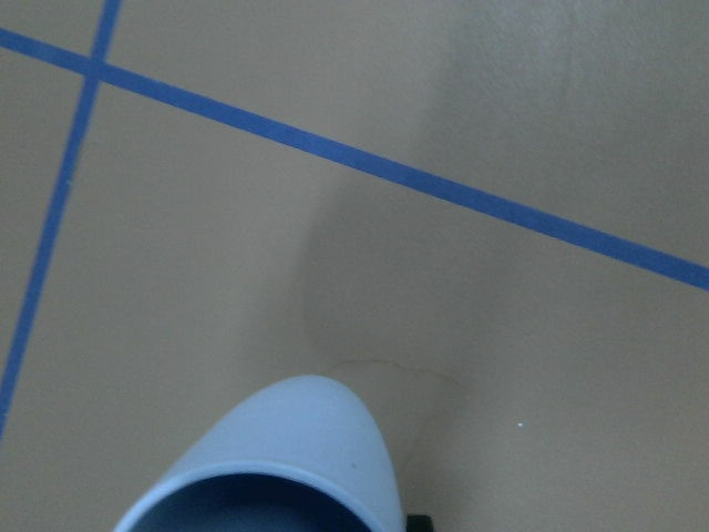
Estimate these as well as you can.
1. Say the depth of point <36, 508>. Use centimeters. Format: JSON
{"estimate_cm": 29.5}
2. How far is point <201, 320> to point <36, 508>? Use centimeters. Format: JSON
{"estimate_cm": 15.3}
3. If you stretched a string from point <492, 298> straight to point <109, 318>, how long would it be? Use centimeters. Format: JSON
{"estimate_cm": 20.4}
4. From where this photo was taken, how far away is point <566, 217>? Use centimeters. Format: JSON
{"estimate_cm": 24.2}
